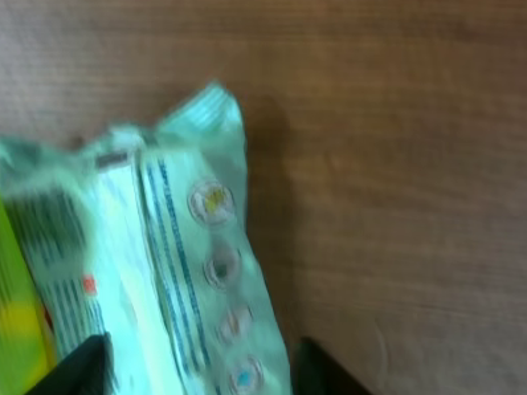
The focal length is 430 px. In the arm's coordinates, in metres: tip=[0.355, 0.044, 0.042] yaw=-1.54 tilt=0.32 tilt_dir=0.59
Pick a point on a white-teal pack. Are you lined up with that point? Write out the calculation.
White-teal pack: pixel (171, 277)
Spot straight below the gripper: (212, 323)
Gap right in the picture: about -0.011 m
Gap up in the picture: about 0.012 m
Picture right, in the arm's axes = (cos(yaw), sin(yaw)) = (cos(-1.54), sin(-1.54)) = (0.031, -1.000)
Picture up, in the arm's axes = (-sin(yaw), cos(yaw)) = (1.000, 0.031)
Move = gap right * picture right + gap up * picture up = -0.011 * (0.031, -1.000) + 0.012 * (1.000, 0.031) = (0.012, 0.011) m
New position = tip + move = (0.355, 0.044) + (0.012, 0.011) = (0.367, 0.055) m
Length of the move = sqrt(0.012^2 + 0.011^2) = 0.016 m
Lined up (within 0.02 m)? 0.016 < 0.02, so yes
